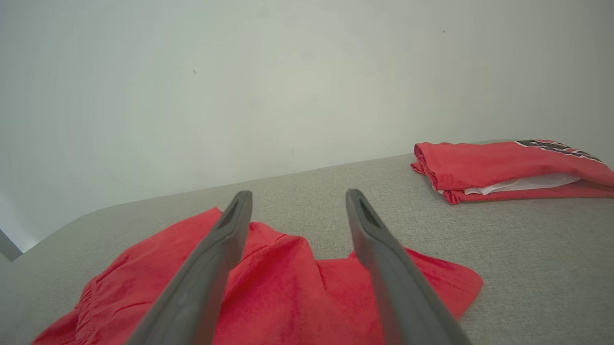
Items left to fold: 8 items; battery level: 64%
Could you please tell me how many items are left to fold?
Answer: 8 items
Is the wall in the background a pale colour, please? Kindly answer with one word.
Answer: Yes
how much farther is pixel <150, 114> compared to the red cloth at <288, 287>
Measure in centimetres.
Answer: About 43.8 cm.
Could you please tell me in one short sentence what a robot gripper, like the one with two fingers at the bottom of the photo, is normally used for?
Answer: It is normally used for grasping and moving objects.
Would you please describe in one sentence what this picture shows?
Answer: Two gripper fingers point towards a grey surface where a rumpled red cloth lies in front and a folded red fabric item with a dark and white pattern lies at the right, with a pale wall behind.
